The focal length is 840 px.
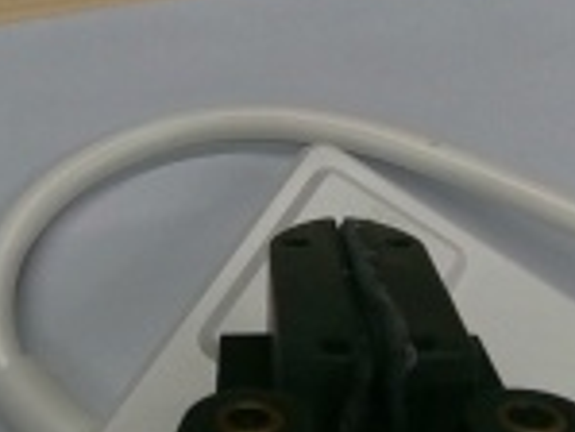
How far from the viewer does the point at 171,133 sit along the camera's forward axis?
165mm

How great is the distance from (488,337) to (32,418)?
76 mm

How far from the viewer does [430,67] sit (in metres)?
0.185

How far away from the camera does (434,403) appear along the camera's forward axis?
7.7 cm

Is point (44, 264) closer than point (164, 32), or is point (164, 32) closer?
point (44, 264)

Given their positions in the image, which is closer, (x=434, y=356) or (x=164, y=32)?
(x=434, y=356)

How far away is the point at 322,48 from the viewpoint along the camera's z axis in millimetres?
184

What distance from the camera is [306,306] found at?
89 mm

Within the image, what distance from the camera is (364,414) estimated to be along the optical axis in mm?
81

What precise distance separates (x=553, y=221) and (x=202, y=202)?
0.067 meters

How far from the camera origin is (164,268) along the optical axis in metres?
0.160

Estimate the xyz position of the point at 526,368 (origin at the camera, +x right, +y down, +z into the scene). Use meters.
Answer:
(0.039, 0.025, 0.134)

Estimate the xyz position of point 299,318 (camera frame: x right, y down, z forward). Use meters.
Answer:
(0.001, 0.011, 0.087)

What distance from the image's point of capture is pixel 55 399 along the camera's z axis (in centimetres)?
13.8

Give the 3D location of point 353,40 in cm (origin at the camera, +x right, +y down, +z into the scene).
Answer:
(1.4, -3.8, 18.6)

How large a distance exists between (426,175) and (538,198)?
0.86 inches

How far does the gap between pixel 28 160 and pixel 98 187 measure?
1.5 cm

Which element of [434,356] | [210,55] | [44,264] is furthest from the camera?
[210,55]

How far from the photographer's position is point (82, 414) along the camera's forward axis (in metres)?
0.139

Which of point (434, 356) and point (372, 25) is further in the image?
point (372, 25)

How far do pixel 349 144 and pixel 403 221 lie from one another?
0.032m

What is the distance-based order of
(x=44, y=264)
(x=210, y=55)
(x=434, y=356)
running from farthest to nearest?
1. (x=210, y=55)
2. (x=44, y=264)
3. (x=434, y=356)
